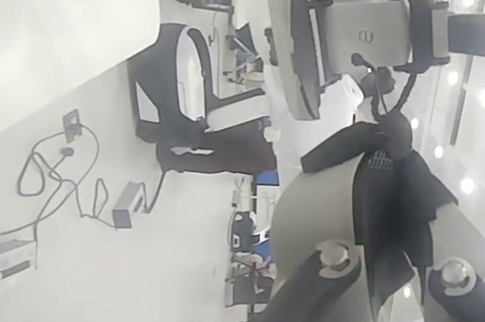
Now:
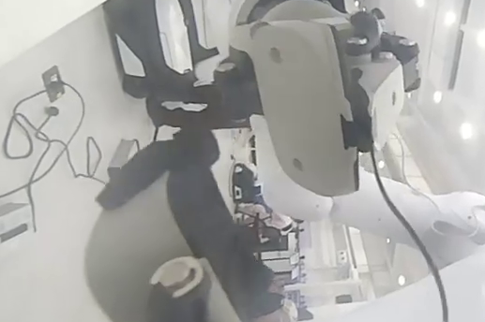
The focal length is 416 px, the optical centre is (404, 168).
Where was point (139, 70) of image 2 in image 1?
[154, 117]
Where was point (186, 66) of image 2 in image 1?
[199, 114]
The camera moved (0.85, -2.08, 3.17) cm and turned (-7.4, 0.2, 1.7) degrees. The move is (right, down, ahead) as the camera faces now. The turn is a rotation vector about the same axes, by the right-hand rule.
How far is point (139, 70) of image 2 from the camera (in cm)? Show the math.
Same point in image 1: (154, 117)
Lens distortion: small
With the camera's turn undone = (154, 117) rotated by (7.4, -0.2, -1.7) degrees = (144, 69)
Parallax in x = 144 - 139 = 5 px, too small to triangulate
Depth by eye ~ 234.1 cm
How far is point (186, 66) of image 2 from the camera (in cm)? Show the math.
Same point in image 1: (199, 114)
Lens distortion: small
With the camera's turn undone = (199, 114) rotated by (7.4, -0.2, -1.7) degrees = (190, 64)
Parallax in x = 190 - 186 = 4 px, too small to triangulate
Depth by eye ~ 248.5 cm
